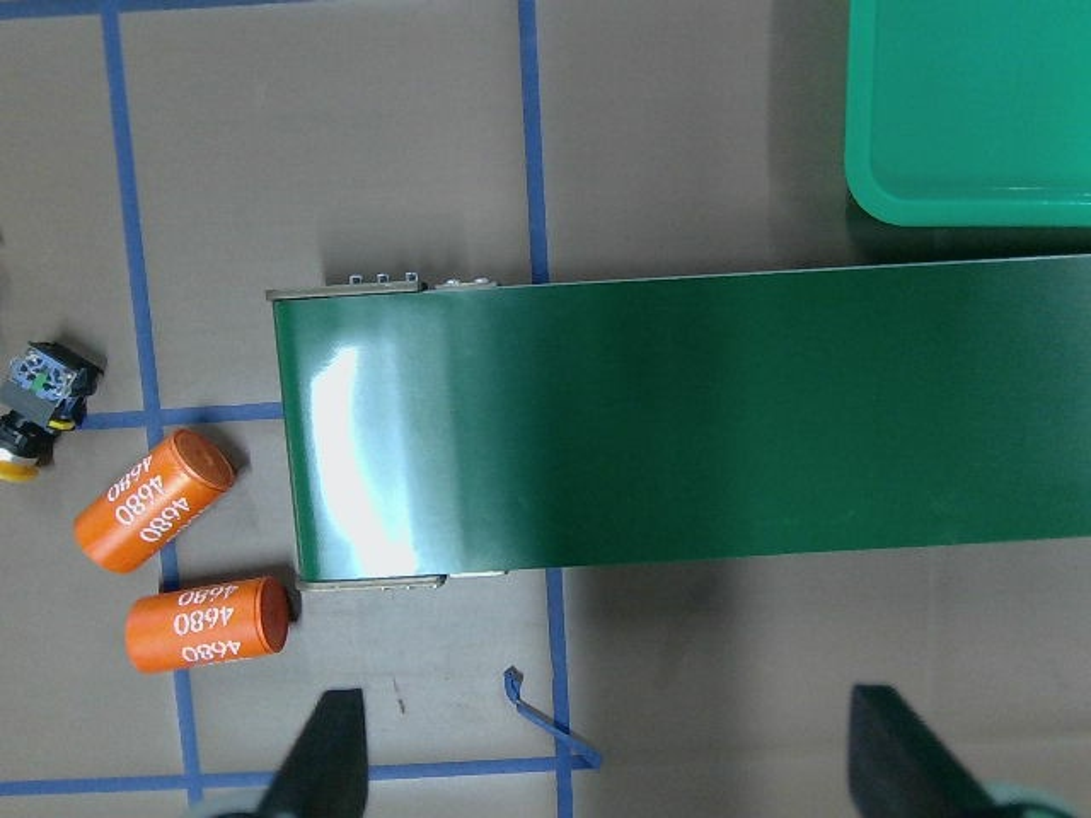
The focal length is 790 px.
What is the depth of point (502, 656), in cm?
50.1
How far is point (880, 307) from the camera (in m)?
0.404
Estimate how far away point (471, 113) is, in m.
0.461
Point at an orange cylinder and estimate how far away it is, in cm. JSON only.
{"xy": [183, 476], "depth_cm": 43.9}
